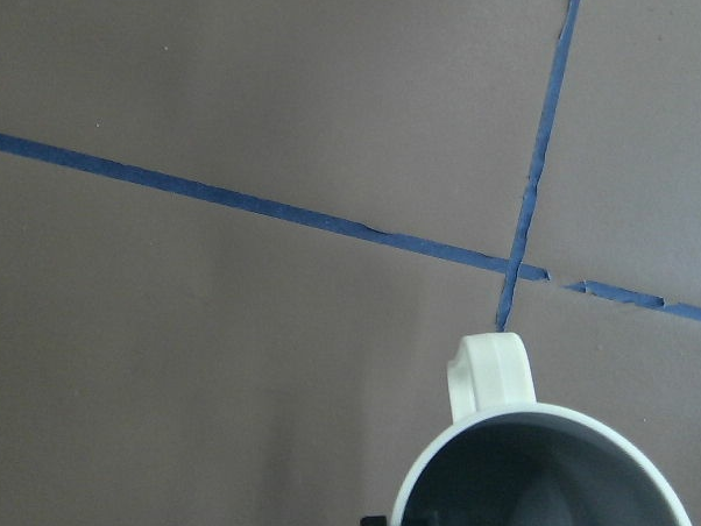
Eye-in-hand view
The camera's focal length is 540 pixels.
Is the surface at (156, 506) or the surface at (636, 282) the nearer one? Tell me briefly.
The surface at (156, 506) is nearer the lens.
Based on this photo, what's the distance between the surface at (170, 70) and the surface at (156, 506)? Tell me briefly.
It's about 27cm.
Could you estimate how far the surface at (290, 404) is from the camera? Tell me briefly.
I'd estimate 35cm.
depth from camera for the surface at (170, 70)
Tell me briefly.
Roughly 33cm from the viewpoint.
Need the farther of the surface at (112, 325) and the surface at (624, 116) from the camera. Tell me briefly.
The surface at (624, 116) sits farther back.
